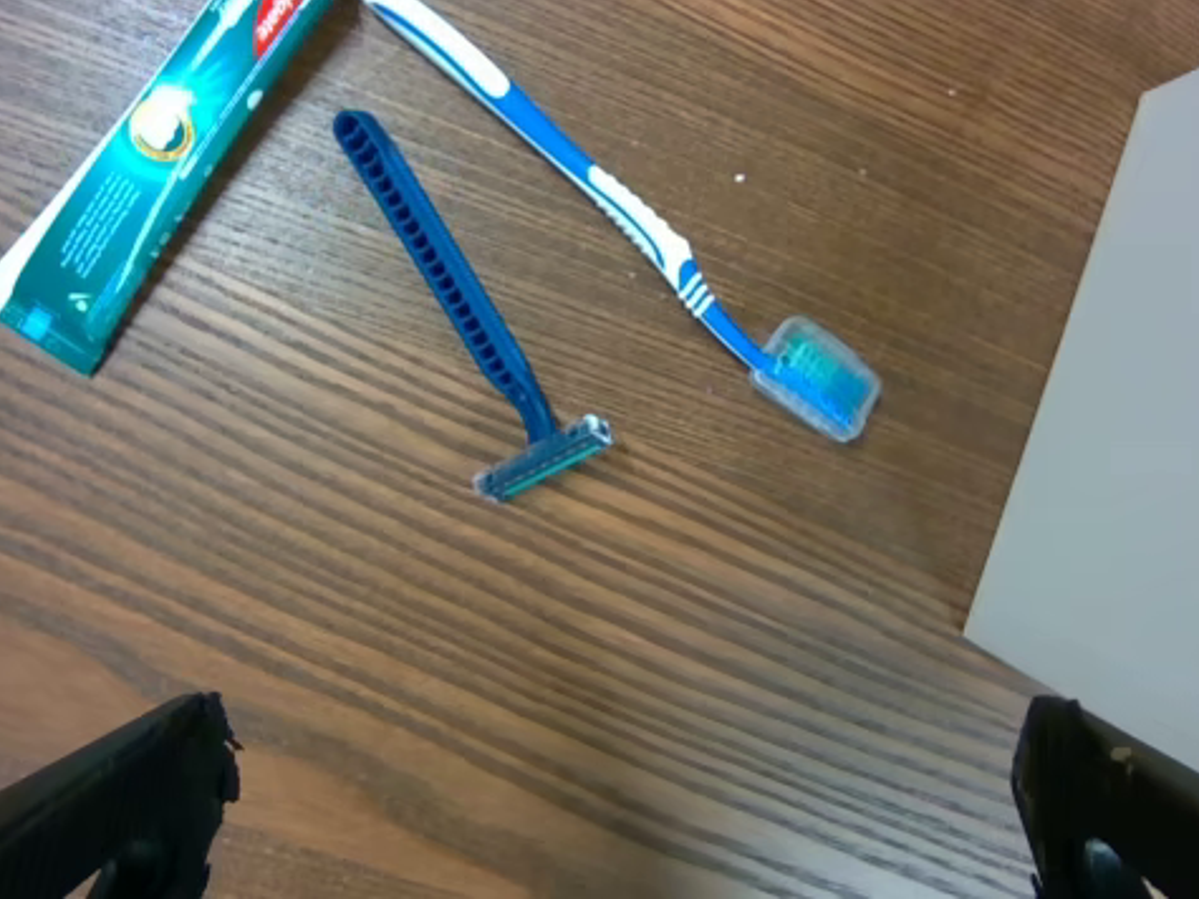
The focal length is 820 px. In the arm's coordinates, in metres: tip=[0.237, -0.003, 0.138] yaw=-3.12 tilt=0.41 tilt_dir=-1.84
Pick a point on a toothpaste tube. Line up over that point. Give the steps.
Toothpaste tube: pixel (61, 281)
Where the gripper would land: (563, 526)
Error right in the image: about -0.133 m
Error up in the image: about 0.068 m
Image right, in the arm's axes = (cos(yaw), sin(yaw)) = (cos(-3.12), sin(-3.12)) = (-1.000, -0.022)
Image up, in the arm's axes = (-sin(yaw), cos(yaw)) = (0.022, -1.000)
Move = error right * image right + error up * image up = -0.133 * (-1.000, -0.022) + 0.068 * (0.022, -1.000) = (0.134, -0.065) m
New position = tip + move = (0.237, -0.003) + (0.134, -0.065) = (0.371, -0.068) m
Length of the move = sqrt(0.134^2 + (-0.065)^2) = 0.149 m
Lined up before the move (within 0.02 m)? 0.149 >= 0.02, so no
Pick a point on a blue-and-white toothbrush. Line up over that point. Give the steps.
Blue-and-white toothbrush: pixel (814, 377)
Where the gripper would land: (563, 526)
Error right in the image: about 0.071 m
Error up in the image: about 0.045 m
Image right, in the arm's axes = (cos(yaw), sin(yaw)) = (cos(-3.12), sin(-3.12)) = (-1.000, -0.022)
Image up, in the arm's axes = (-sin(yaw), cos(yaw)) = (0.022, -1.000)
Move = error right * image right + error up * image up = 0.071 * (-1.000, -0.022) + 0.045 * (0.022, -1.000) = (-0.070, -0.047) m
New position = tip + move = (0.237, -0.003) + (-0.070, -0.047) = (0.167, -0.050) m
Length of the move = sqrt((-0.070)^2 + (-0.047)^2) = 0.084 m
Lined up before the move (within 0.02 m)? 0.084 >= 0.02, so no
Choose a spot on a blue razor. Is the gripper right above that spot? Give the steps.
Blue razor: pixel (561, 448)
Where the gripper would land: (563, 526)
Error right in the image: about -0.001 m
Error up in the image: about 0.025 m
Image right, in the arm's axes = (cos(yaw), sin(yaw)) = (cos(-3.12), sin(-3.12)) = (-1.000, -0.022)
Image up, in the arm's axes = (-sin(yaw), cos(yaw)) = (0.022, -1.000)
Move = error right * image right + error up * image up = -0.001 * (-1.000, -0.022) + 0.025 * (0.022, -1.000) = (0.002, -0.025) m
New position = tip + move = (0.237, -0.003) + (0.002, -0.025) = (0.239, -0.028) m
Length of the move = sqrt(0.002^2 + (-0.025)^2) = 0.025 m
Lined up (within 0.02 m)? 0.025 >= 0.02, so no
